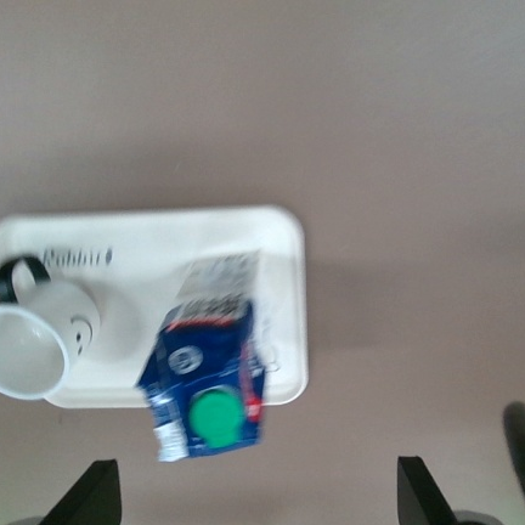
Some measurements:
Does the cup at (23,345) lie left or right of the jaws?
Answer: left
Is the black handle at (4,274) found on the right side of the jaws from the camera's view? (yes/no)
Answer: no
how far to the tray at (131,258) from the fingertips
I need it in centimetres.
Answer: 35.5
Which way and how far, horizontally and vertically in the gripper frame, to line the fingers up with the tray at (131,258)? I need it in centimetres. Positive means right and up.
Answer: (-14.5, 5.9)
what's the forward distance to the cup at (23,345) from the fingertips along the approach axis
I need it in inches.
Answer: 11.3
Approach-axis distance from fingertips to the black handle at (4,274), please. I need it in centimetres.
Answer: 29.2
